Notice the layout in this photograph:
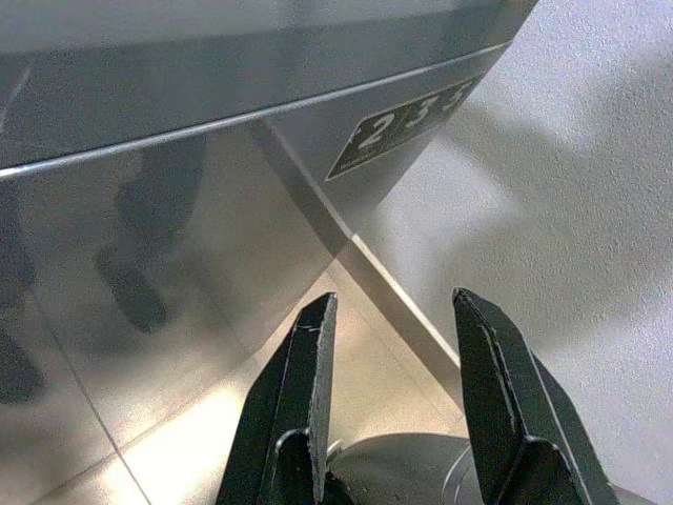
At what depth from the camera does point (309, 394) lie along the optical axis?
7.6 centimetres

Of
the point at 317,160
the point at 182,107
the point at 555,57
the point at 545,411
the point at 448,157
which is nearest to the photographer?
the point at 545,411

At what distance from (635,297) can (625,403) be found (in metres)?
0.19

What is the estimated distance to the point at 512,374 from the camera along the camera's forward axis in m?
0.08

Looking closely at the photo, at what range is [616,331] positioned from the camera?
598mm

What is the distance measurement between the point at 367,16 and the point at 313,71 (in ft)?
0.09

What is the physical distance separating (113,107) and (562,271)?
64.0cm

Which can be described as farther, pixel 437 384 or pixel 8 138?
pixel 437 384

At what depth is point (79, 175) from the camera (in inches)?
4.45

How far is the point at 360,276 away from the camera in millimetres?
864

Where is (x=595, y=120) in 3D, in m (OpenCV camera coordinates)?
(0.316, -0.159, 0.508)

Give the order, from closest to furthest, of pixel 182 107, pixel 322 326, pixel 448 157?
pixel 322 326 → pixel 182 107 → pixel 448 157

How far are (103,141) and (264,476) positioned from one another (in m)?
0.09

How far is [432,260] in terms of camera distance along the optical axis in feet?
2.49

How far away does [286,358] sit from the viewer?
84mm

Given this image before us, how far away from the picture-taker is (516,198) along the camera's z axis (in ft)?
1.99

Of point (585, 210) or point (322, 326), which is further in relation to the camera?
point (585, 210)

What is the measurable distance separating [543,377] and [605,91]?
539 mm

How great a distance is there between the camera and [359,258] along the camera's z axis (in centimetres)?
84.8

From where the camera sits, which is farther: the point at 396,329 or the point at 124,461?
the point at 396,329

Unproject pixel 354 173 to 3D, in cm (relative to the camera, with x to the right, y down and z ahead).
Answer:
(1.1, -4.9, 26.4)

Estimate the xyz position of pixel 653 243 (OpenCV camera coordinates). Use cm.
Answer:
(40.2, -0.9, 52.6)

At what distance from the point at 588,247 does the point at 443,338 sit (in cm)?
33.7
